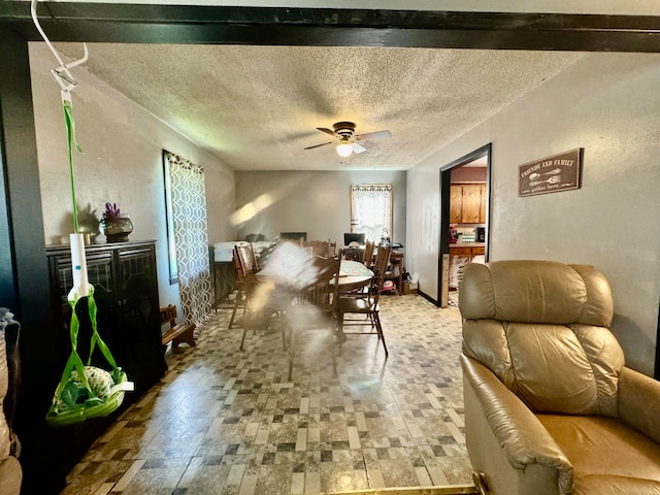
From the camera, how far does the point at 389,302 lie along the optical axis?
443cm

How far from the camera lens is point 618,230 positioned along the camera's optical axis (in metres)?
1.58

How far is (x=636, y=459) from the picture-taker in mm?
974

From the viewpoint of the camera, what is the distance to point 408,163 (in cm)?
499

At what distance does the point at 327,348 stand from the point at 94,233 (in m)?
2.29

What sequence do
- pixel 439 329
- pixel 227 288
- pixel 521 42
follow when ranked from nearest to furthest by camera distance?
pixel 521 42, pixel 439 329, pixel 227 288

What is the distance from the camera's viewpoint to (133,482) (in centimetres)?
135

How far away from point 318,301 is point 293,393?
76 centimetres

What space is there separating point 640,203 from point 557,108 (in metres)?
0.97

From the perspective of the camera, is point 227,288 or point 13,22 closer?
point 13,22

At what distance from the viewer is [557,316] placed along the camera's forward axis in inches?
53.1

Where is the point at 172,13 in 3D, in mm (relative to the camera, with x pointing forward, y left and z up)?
(1069, 645, 958)

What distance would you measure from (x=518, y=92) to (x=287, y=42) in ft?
7.10

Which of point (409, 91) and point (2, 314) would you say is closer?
point (2, 314)

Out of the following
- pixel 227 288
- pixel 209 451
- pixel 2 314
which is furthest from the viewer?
pixel 227 288

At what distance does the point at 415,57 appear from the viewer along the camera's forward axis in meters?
1.79

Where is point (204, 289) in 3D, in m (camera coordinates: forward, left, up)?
(3.71, 1.78, -0.59)

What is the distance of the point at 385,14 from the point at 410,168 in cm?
453

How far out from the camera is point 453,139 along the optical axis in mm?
3570

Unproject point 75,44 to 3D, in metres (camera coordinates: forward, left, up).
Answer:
(1.70, 1.66, 1.32)

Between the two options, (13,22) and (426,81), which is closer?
(13,22)

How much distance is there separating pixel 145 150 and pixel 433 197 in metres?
3.93

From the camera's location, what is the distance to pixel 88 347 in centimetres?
161
